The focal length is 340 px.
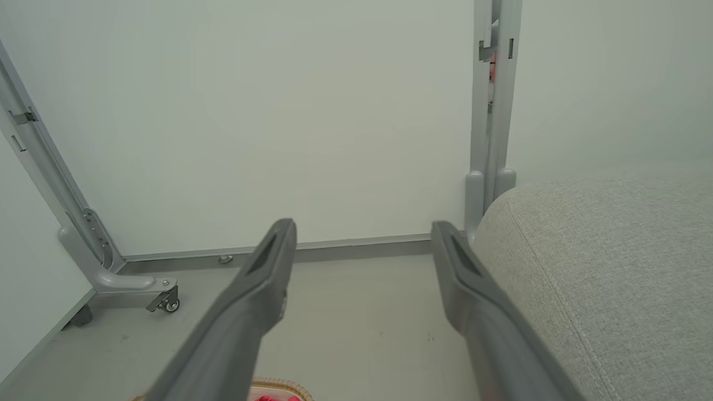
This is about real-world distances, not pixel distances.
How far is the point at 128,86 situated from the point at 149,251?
435 millimetres

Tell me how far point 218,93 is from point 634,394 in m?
0.737

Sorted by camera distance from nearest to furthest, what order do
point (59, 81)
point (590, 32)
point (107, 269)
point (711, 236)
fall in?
point (711, 236) → point (590, 32) → point (59, 81) → point (107, 269)

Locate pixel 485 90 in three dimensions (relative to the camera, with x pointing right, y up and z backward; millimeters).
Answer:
(248, 212, -653)

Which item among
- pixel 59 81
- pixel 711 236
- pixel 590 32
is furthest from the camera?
pixel 59 81

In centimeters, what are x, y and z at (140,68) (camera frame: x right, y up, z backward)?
(-42.7, 26.3, -65.7)

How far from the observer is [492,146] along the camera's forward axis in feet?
2.313

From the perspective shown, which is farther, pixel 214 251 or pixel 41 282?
pixel 214 251

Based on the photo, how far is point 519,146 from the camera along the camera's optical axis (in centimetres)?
69.9

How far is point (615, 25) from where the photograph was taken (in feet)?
1.897

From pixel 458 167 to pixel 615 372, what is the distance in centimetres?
53.6

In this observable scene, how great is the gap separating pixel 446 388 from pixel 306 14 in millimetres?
692

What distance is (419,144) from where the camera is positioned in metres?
0.712

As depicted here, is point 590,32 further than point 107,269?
No

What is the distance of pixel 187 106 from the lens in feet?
2.273

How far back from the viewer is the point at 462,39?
612mm

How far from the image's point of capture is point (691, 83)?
0.611 metres

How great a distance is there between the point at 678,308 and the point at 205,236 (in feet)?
2.868

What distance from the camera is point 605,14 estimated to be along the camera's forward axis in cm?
57.1

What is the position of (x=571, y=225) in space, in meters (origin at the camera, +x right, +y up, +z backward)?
(0.228, -0.027, -0.358)

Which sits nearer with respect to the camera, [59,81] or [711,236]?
[711,236]

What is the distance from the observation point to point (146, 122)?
0.711 metres

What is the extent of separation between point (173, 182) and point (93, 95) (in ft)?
0.777
